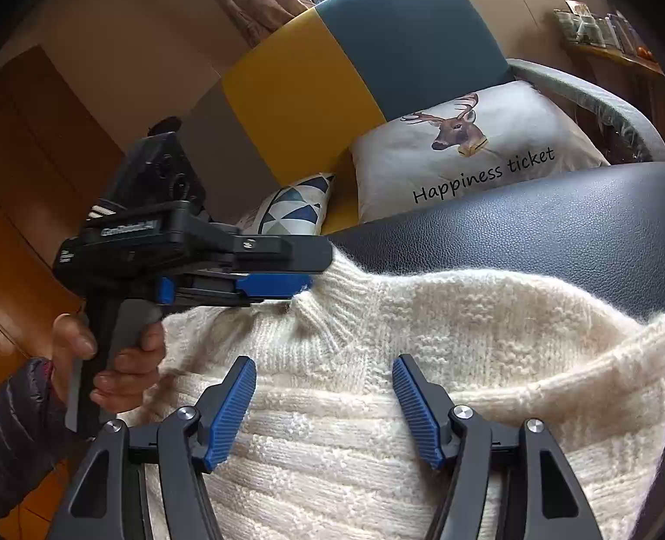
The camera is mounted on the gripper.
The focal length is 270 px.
Prompt: Find the distance between pixel (350, 231) and the camera. A rough figure will do. Write numbers in words.
Response: two hundred thirty-one millimetres

Prompt: Of pixel (235, 334) and pixel (449, 166), which lies nearer to the camera?
Response: pixel (235, 334)

Prompt: What depth does the camera see pixel (344, 283) at? A rough figure will do. Write numbers in words.
Response: one hundred fifty-one millimetres

Prompt: how far is pixel (344, 283) from pixel (306, 208) in real life
A rough figure will do. Write numbers in words.
Response: four hundred eighty-seven millimetres

Prompt: Could you estimate how far pixel (220, 147) is from the camera? A rough figure will do. Write numbers in words.
Response: seven hundred fifty-three millimetres

Prompt: Is it pixel (211, 210) or pixel (306, 208) that's farther from the camera?
Response: pixel (211, 210)

Prompt: How far would I have to move to get from pixel (220, 147) to pixel (211, 210) in a straight line? A rough figure will do. Write numbers in words.
Response: two hundred sixty-two millimetres

